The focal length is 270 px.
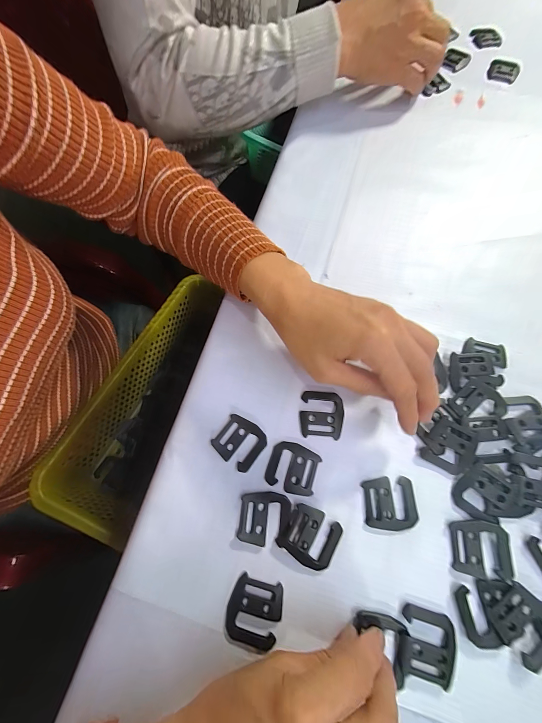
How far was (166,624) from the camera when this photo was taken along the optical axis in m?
0.191

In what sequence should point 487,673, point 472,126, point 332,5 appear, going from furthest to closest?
point 472,126 > point 332,5 > point 487,673

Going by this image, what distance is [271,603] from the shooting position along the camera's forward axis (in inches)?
7.47

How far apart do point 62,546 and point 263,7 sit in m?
0.796

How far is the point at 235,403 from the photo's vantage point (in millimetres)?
238

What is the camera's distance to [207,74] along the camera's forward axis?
281mm

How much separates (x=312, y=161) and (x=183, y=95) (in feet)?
0.507

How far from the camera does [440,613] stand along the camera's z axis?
0.611 feet

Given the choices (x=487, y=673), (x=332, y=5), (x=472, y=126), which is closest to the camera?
(x=487, y=673)

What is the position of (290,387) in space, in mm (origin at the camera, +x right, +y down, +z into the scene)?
(17, 24, 241)

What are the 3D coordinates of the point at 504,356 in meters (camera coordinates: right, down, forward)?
(0.208, -0.004, 0.239)

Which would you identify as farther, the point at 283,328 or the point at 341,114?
the point at 341,114

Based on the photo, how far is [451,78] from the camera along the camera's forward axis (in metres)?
0.376

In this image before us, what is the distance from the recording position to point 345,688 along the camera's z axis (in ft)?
0.452

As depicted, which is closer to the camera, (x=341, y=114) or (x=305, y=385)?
(x=305, y=385)

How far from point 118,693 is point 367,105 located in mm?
631

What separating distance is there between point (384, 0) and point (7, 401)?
1.720 ft

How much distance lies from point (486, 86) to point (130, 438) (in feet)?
2.294

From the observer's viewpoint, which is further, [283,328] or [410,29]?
[410,29]

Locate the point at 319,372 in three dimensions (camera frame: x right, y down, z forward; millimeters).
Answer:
(34, 8, 187)

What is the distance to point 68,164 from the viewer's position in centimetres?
19.1

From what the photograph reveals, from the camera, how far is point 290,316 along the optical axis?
7.22 inches

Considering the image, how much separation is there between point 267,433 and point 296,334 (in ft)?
0.301
